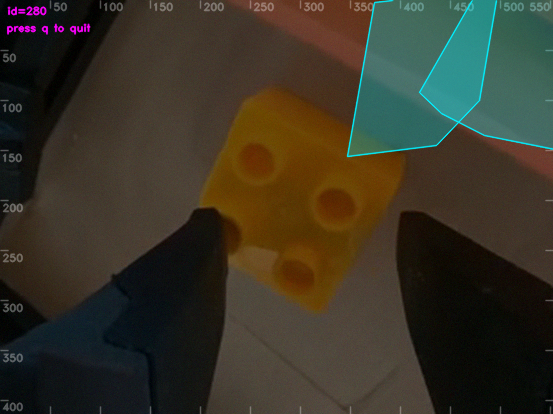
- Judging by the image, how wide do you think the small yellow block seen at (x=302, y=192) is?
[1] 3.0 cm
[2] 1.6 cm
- 1
